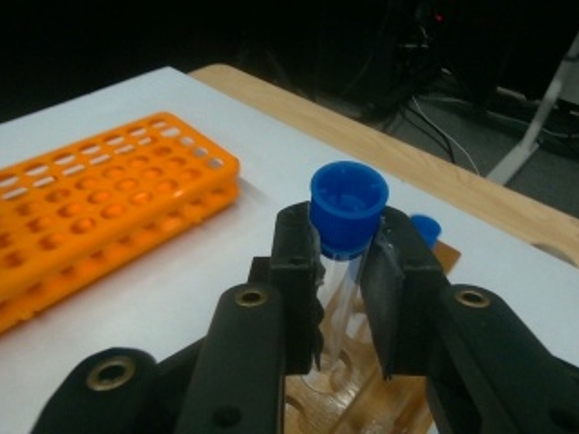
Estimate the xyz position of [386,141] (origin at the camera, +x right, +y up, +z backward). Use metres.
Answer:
(0.124, 0.096, -0.498)

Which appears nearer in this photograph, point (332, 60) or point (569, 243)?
point (569, 243)

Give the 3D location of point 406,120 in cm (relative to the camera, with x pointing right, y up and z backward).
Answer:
(53.5, 44.3, -178.3)

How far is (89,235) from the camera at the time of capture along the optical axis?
0.896ft

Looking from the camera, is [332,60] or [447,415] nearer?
[447,415]

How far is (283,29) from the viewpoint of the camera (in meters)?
1.535

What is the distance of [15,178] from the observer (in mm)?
322

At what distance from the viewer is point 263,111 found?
0.541m

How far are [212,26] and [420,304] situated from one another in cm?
153.1

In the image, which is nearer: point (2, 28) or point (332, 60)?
point (2, 28)

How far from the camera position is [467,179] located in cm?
44.4

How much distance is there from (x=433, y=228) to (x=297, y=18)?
59.60 inches

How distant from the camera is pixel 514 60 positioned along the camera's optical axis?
71.68 inches

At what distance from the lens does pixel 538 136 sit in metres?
1.627

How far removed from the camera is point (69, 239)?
0.270 m

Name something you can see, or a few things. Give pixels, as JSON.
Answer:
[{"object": "clear test tube", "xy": [348, 212]}]

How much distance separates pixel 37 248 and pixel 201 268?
0.370ft

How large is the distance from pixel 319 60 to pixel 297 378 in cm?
156.0
